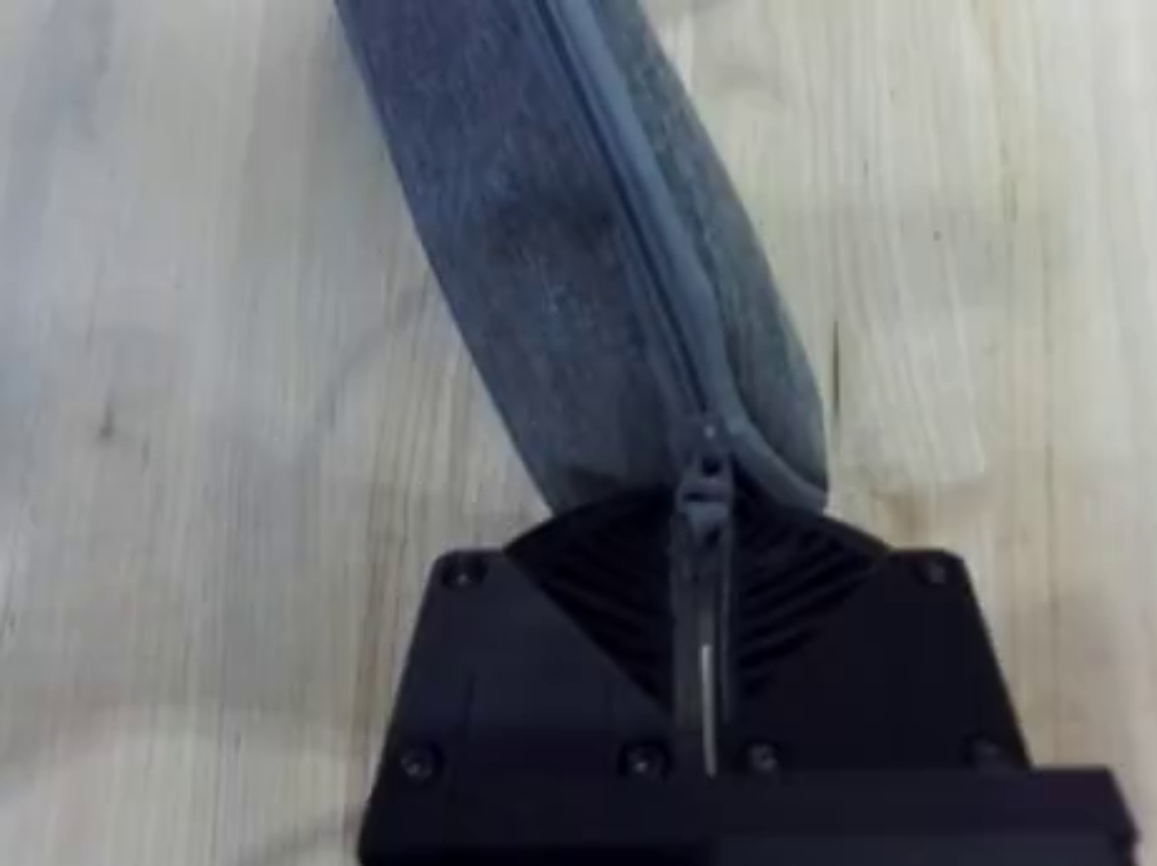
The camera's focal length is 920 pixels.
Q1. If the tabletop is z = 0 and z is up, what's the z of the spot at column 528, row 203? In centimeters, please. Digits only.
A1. 8.3

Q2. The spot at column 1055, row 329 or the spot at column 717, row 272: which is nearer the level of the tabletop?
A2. spot at column 1055, row 329

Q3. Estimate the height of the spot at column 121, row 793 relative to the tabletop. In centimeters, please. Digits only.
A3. 0.0

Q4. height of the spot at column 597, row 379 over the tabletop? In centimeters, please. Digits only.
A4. 8.2

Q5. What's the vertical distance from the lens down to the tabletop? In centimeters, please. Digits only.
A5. 26.5

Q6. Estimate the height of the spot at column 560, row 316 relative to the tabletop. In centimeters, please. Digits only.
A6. 7.9

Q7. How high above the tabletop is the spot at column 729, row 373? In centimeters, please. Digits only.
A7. 9.5

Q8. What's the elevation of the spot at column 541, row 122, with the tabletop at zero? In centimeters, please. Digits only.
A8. 9.5

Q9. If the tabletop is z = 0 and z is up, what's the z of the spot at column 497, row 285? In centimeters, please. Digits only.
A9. 6.4

